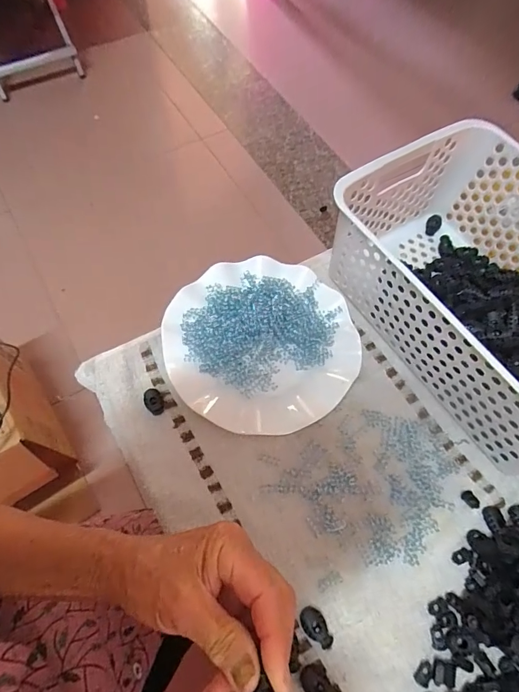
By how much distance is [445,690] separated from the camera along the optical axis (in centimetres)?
29.0

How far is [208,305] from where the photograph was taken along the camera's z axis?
1.308 feet

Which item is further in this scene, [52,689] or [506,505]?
[506,505]

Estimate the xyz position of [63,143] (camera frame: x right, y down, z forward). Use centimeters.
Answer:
(-67.9, -69.9, 137.5)

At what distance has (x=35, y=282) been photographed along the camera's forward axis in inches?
62.95

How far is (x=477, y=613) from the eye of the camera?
304 mm

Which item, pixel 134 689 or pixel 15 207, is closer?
pixel 134 689

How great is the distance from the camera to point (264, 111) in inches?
54.70

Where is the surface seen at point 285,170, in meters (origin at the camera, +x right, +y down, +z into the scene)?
(0.081, -0.545, 1.235)

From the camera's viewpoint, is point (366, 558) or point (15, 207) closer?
point (366, 558)

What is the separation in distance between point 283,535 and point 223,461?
79 mm

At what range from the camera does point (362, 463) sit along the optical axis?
35.8 cm

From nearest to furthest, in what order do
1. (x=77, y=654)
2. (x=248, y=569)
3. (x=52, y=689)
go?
1. (x=248, y=569)
2. (x=52, y=689)
3. (x=77, y=654)

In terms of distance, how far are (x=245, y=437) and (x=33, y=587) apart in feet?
0.621

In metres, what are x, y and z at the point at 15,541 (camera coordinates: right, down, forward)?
(-0.175, 0.140, 0.285)

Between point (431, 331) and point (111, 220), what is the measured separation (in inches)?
64.40

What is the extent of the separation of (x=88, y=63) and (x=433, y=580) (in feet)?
5.552

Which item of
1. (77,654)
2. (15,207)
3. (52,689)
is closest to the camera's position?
(52,689)

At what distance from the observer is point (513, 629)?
0.291 m

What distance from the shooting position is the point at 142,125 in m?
1.279

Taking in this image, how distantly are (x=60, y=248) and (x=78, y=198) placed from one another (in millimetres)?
302

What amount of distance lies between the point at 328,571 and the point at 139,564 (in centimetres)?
15.4

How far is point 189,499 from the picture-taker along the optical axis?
0.339 m
